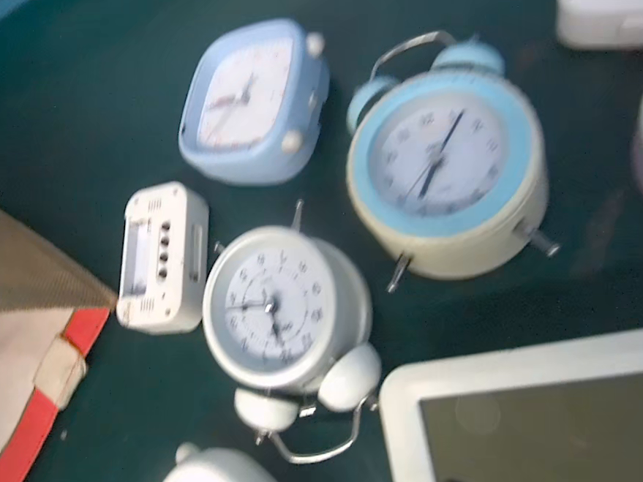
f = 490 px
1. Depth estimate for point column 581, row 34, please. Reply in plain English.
It's 27.9 centimeters away.
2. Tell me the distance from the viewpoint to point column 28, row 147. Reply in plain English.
The camera is 45.2 centimeters from point column 28, row 147.
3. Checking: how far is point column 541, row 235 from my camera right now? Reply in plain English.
Somewhere near 26.5 centimeters.
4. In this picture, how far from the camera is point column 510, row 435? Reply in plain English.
I'd say 21.3 centimeters.
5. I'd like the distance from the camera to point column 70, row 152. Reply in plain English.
That's 42.5 centimeters.
